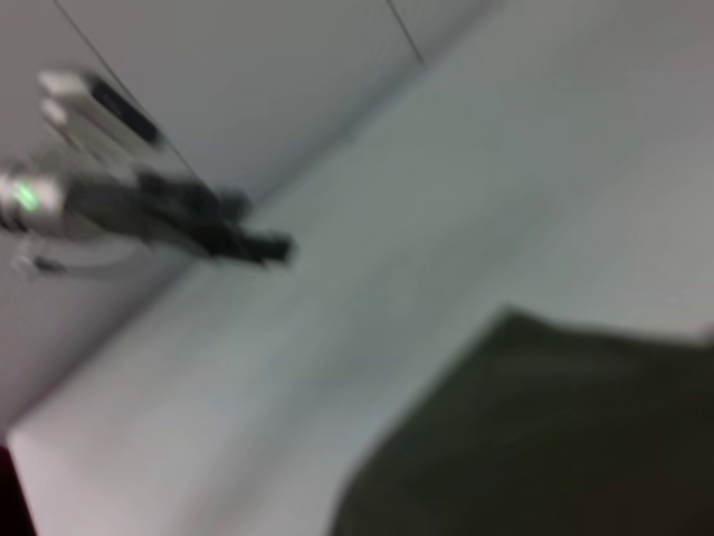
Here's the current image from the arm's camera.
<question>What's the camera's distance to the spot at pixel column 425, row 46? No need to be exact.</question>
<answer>It's roughly 1130 mm from the lens.</answer>
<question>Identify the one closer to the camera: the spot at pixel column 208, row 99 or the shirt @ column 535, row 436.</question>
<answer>The shirt @ column 535, row 436 is nearer.</answer>
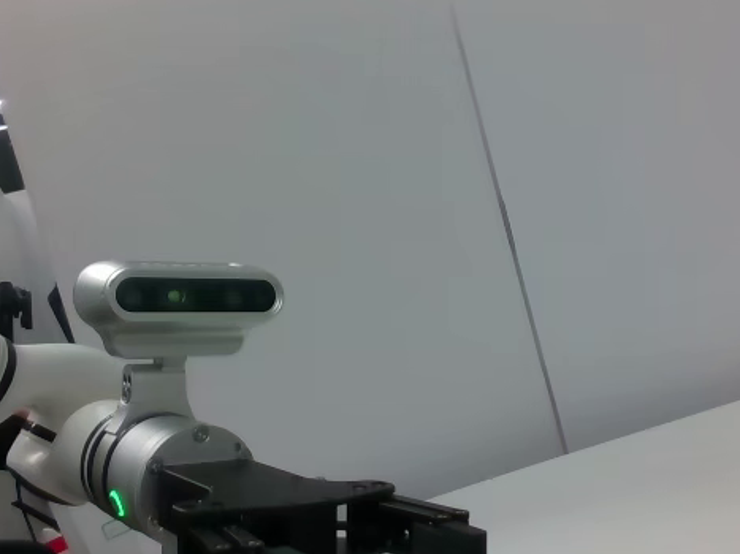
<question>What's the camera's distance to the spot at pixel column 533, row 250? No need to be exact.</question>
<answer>It's roughly 897 mm from the lens.</answer>
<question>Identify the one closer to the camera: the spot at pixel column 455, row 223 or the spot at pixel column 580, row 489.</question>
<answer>The spot at pixel column 580, row 489 is nearer.</answer>
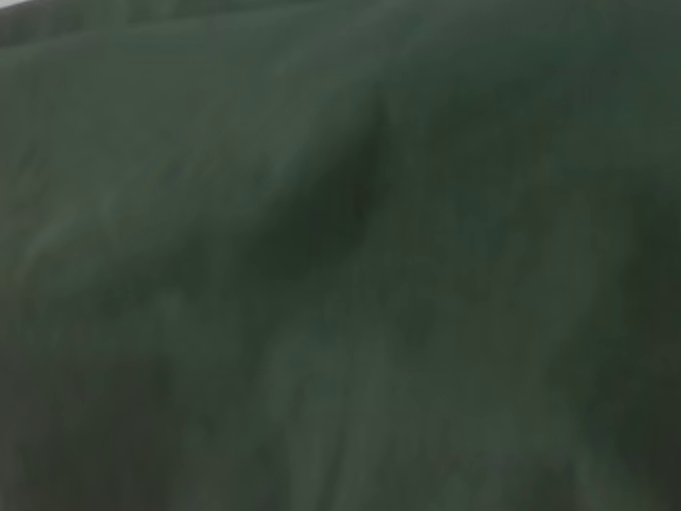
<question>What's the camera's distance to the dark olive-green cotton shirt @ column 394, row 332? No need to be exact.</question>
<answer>It's roughly 279 mm from the lens.</answer>
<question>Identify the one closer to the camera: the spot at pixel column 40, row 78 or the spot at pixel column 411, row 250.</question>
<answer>The spot at pixel column 411, row 250 is nearer.</answer>
